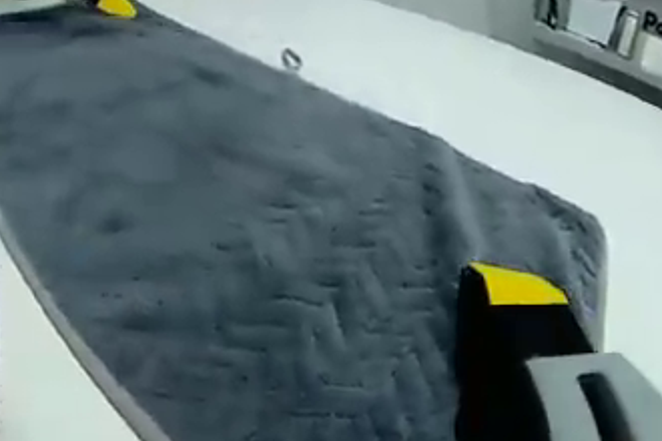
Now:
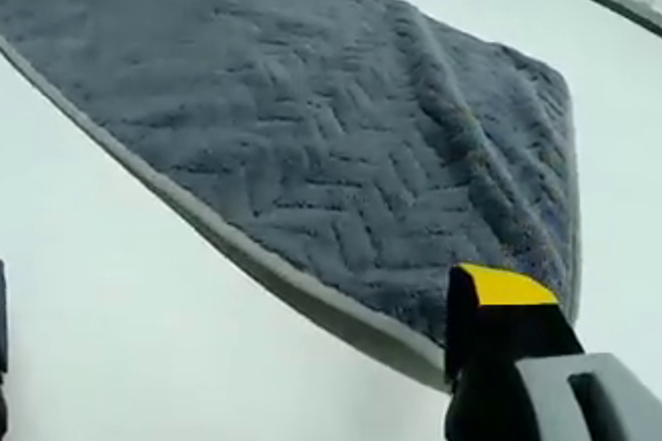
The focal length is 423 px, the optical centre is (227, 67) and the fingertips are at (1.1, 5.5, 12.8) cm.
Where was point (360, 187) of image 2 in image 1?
[350, 419]
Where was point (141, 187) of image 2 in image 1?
[104, 402]
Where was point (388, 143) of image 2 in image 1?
[393, 353]
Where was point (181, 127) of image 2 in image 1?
[155, 331]
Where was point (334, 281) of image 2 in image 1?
out of view
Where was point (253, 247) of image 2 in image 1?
out of view
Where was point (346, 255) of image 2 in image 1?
out of view
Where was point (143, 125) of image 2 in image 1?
[112, 324]
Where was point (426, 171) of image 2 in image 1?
[432, 390]
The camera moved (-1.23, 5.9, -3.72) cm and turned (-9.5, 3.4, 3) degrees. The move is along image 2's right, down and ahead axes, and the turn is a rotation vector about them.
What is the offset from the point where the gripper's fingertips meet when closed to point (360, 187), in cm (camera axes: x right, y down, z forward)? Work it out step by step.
Same point in image 1: (350, 419)
Lens distortion: too large to triangulate
Depth ≈ 17.8 cm
Right of the camera ≈ 5.9 cm
Down from the camera ≈ 5.4 cm
Offset = (right, down, depth) − fingertips = (5.9, 5.4, 17.8) − (1.1, 5.5, 12.8) = (4.8, -0.1, 5.0) cm
Is that point where the fingertips would close? no
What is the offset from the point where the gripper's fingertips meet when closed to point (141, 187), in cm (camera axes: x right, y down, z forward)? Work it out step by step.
Same point in image 1: (104, 402)
Lens distortion: too large to triangulate
Depth ≈ 17.5 cm
Right of the camera ≈ -3.7 cm
Down from the camera ≈ 5.2 cm
Offset = (right, down, depth) − fingertips = (-3.7, 5.2, 17.5) − (1.1, 5.5, 12.8) = (-4.8, -0.3, 4.7) cm
Is that point where the fingertips would close? no
